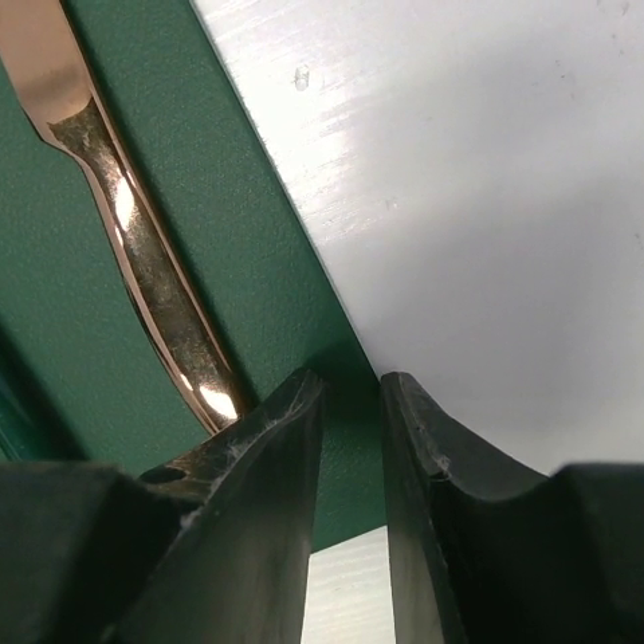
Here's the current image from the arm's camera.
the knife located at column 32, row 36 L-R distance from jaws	left 7.5 cm
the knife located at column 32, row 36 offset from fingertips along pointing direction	4.9 cm
